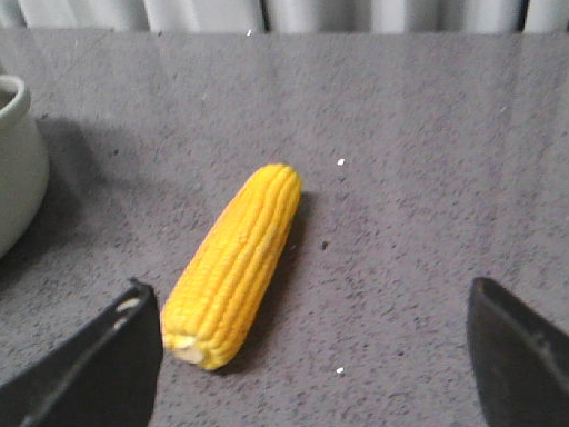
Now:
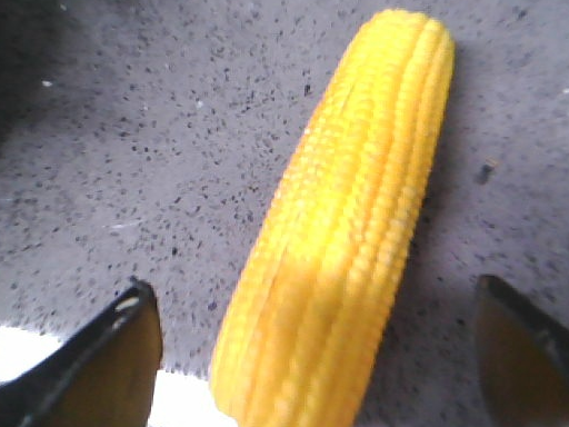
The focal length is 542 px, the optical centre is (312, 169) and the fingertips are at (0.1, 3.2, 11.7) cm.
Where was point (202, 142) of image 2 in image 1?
[165, 245]
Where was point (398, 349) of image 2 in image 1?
[274, 330]
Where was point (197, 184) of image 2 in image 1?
[159, 264]
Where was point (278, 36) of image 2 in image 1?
[213, 196]
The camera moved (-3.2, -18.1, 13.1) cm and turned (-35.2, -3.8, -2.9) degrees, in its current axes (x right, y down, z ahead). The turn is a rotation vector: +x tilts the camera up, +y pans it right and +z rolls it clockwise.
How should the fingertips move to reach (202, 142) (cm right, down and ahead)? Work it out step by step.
In image 1: (165, 245)
Lens distortion: small
With the camera's turn undone = (165, 245) rotated by (35.2, 3.8, 2.9) degrees = (195, -116)
Parallax in y = -116 - 142 = -258 px
Pixels from centre = -116 - 169 = -285 px
Depth = (focal length · move down - pixels from centre · move ahead) / parallax = (542 · (-18.1) - (-285) · 13.1) / (-258) = (-9810.2 - (-3733.5)) / (-258) = -6076.7 / (-258) = 23.6 cm
Right of the camera = (x - centre x) · depth / focal length = (202 - 312) · 23.6 / 542 = -4.8 cm
Down from the camera = (y - centre y) · depth / focal length = (142 - 169) · 23.6 / 542 = -1.2 cm
From the fingertips = (right, down, depth) - fingertips = (-4.8, -1.2, 23.6) - (0.1, 3.2, 11.7) = (-4.9, -4.4, 11.9) cm
Would closing now pinch that exact spot? no
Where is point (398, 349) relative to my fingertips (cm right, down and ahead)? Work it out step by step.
In image 1: (274, 330)
Lens distortion: small
With the camera's turn undone = (274, 330) rotated by (35.2, 3.8, 2.9) degrees = (312, -15)
Parallax in y = -15 - 349 = -364 px
Pixels from centre = -15 - 169 = -184 px
Depth = (focal length · move down - pixels from centre · move ahead) / parallax = (542 · (-18.1) - (-184) · 13.1) / (-364) = (-9810.2 - (-2410.4)) / (-364) = -7399.8 / (-364) = 20.3 cm
Right of the camera = (x - centre x) · depth / focal length = (398 - 312) · 20.3 / 542 = 3.2 cm
Down from the camera = (y - centre y) · depth / focal length = (349 - 169) · 20.3 / 542 = 6.7 cm
From the fingertips = (right, down, depth) - fingertips = (3.2, 6.7, 20.3) - (0.1, 3.2, 11.7) = (3.1, 3.5, 8.6) cm
Would closing now pinch that exact spot? no
